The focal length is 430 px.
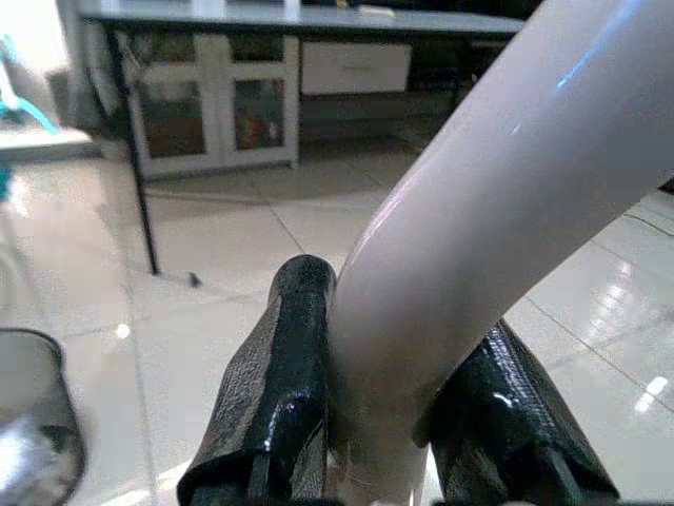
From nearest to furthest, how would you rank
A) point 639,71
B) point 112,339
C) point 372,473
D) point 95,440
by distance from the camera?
point 639,71, point 372,473, point 95,440, point 112,339

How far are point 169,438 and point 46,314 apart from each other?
0.511m

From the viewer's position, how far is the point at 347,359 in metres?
0.063

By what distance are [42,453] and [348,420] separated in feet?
2.551

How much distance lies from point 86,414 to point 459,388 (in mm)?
994

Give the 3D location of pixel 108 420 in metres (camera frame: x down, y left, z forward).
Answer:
(0.337, 0.450, 0.848)

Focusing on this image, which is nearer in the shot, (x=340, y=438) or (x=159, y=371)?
(x=340, y=438)

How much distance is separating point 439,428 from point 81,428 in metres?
0.975

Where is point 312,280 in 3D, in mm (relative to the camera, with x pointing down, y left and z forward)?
(5, 4, 76)

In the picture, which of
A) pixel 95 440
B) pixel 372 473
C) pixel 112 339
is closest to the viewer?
pixel 372 473

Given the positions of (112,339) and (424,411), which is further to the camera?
(112,339)

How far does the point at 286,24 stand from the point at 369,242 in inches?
42.70

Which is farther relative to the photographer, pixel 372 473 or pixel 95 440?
pixel 95 440

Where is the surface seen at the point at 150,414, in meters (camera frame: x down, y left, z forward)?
(0.332, 0.374, 0.861)

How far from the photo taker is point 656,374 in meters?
1.013

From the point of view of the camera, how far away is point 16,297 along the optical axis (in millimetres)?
1117

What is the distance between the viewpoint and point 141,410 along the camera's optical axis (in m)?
0.868

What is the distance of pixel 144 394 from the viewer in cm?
89.7

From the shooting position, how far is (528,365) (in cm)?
5.9

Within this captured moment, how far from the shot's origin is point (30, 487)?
2.111 feet

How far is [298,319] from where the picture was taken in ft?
0.212

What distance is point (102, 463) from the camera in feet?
2.563
